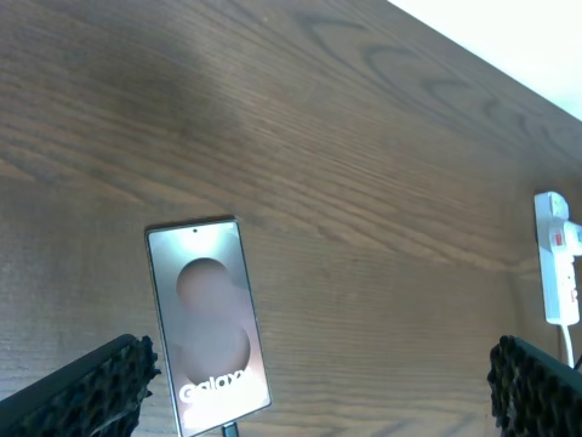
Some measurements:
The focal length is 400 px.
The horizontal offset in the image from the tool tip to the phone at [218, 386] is 3.3 inches left.
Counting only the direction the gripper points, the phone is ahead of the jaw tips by 6.1 inches.
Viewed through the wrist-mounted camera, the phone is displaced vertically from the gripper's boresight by 7.5 inches down.
